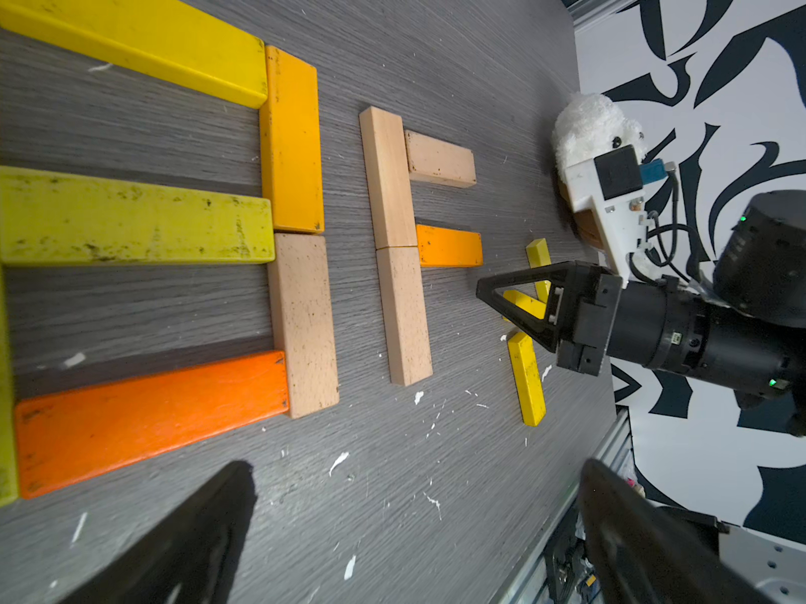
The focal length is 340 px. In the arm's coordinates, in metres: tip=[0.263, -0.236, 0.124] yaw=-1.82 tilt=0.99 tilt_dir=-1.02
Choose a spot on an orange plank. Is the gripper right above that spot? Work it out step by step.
Orange plank: pixel (91, 431)
Going straight down, the gripper lands at: (248, 426)
Offset right in the image: about -0.060 m
Offset up in the image: about 0.009 m
Image right, in the arm's axes = (cos(yaw), sin(yaw)) = (cos(-1.82), sin(-1.82)) = (-0.247, -0.969)
Image up, in the arm's axes = (-sin(yaw), cos(yaw)) = (0.969, -0.247)
Move = offset right * image right + offset up * image up = -0.060 * (-0.247, -0.969) + 0.009 * (0.969, -0.247) = (0.024, 0.056) m
New position = tip + move = (0.263, -0.236) + (0.024, 0.056) = (0.287, -0.180) m
Distance to move = sqrt(0.024^2 + 0.056^2) = 0.061 m
Lined up (within 0.02 m)? 0.061 >= 0.02, so no
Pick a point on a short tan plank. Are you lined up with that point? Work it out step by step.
Short tan plank: pixel (303, 323)
Going straight down, the gripper lands at: (248, 426)
Offset right in the image: about 0.017 m
Offset up in the image: about 0.049 m
Image right, in the arm's axes = (cos(yaw), sin(yaw)) = (cos(-1.82), sin(-1.82)) = (-0.247, -0.969)
Image up, in the arm's axes = (-sin(yaw), cos(yaw)) = (0.969, -0.247)
Move = offset right * image right + offset up * image up = 0.017 * (-0.247, -0.969) + 0.049 * (0.969, -0.247) = (0.043, -0.029) m
New position = tip + move = (0.263, -0.236) + (0.043, -0.029) = (0.306, -0.265) m
Distance to move = sqrt(0.043^2 + (-0.029)^2) = 0.052 m
Lined up (within 0.02 m)? 0.052 >= 0.02, so no
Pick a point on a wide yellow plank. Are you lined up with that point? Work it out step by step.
Wide yellow plank: pixel (67, 219)
Going straight down, the gripper lands at: (248, 426)
Offset right in the image: about -0.075 m
Offset up in the image: about 0.078 m
Image right, in the arm's axes = (cos(yaw), sin(yaw)) = (cos(-1.82), sin(-1.82)) = (-0.247, -0.969)
Image up, in the arm's axes = (-sin(yaw), cos(yaw)) = (0.969, -0.247)
Move = offset right * image right + offset up * image up = -0.075 * (-0.247, -0.969) + 0.078 * (0.969, -0.247) = (0.094, 0.053) m
New position = tip + move = (0.263, -0.236) + (0.094, 0.053) = (0.357, -0.183) m
Distance to move = sqrt(0.094^2 + 0.053^2) = 0.108 m
Lined up (within 0.02 m)? 0.108 >= 0.02, so no
